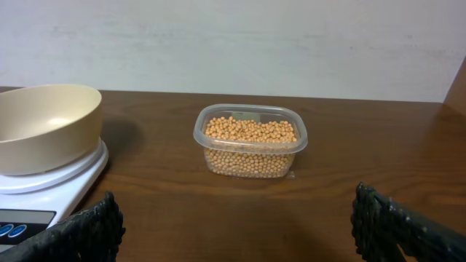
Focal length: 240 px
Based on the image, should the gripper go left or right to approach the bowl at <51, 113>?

Left

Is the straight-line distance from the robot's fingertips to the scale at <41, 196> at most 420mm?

Yep

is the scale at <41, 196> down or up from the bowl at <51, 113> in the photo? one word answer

Down

